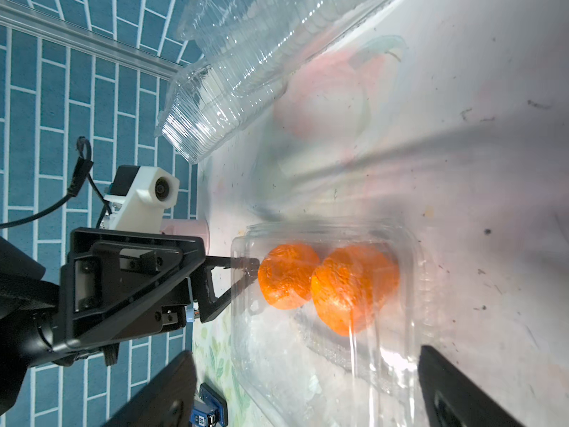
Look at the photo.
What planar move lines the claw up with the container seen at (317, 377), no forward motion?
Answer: You'd go 0.6 in right and 5.6 in down.
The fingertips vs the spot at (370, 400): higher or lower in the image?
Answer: In the image, the fingertips appear higher than the spot at (370, 400).
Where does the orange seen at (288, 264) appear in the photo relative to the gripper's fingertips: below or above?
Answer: The orange seen at (288, 264) appears above the gripper's fingertips in the photo.
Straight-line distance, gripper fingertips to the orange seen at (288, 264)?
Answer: 3.5 in from the fingertips.
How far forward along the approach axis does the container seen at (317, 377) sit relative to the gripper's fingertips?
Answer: Something like 3.2 in.
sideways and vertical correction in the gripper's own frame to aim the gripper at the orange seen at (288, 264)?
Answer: Shift 0.4 in left and 0.8 in down.
